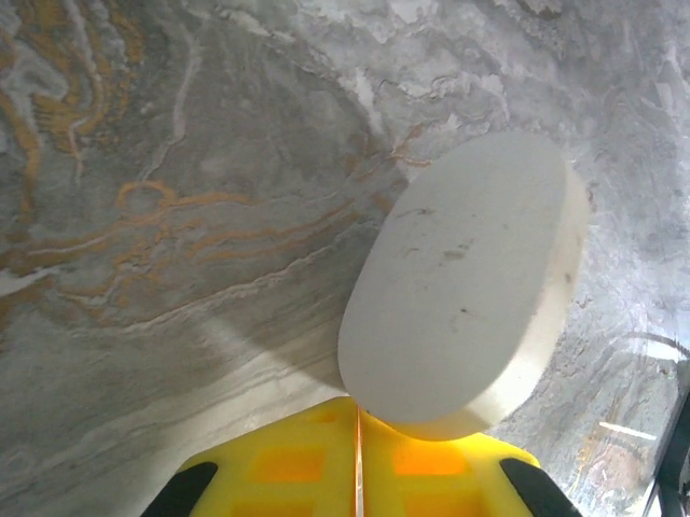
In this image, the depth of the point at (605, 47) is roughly 20.4 cm.
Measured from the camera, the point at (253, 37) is 8.8 cm away.
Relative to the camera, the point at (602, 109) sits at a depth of 20.2 cm.
